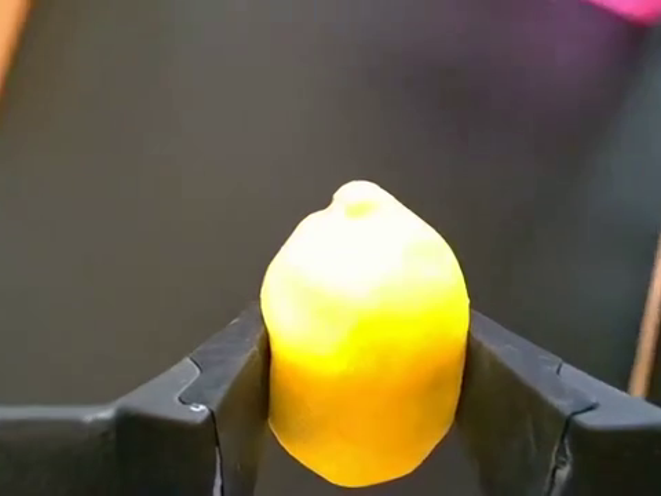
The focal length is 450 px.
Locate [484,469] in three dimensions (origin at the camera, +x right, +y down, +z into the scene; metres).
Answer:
(0.029, 0.042, 0.085)

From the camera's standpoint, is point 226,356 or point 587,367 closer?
point 226,356

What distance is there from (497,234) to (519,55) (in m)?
0.15

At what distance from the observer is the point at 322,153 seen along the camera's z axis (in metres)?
0.33

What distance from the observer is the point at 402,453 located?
91 mm

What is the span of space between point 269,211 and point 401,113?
12.6 cm

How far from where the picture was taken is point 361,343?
82mm

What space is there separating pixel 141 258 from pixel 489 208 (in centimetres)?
25.9

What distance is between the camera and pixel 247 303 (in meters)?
0.32

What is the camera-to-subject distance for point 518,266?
33.8 centimetres

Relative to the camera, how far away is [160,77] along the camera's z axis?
32.8cm

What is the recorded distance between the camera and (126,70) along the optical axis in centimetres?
32.6

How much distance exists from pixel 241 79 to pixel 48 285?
0.20 metres

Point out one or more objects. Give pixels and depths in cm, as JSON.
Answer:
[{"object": "yellow lemon", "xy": [365, 338], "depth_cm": 8.1}]

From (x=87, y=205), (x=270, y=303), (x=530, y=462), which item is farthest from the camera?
(x=87, y=205)

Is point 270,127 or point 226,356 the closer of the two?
point 226,356

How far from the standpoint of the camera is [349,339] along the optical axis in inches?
3.22

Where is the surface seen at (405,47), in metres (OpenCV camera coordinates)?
(0.059, -0.157, 0.351)
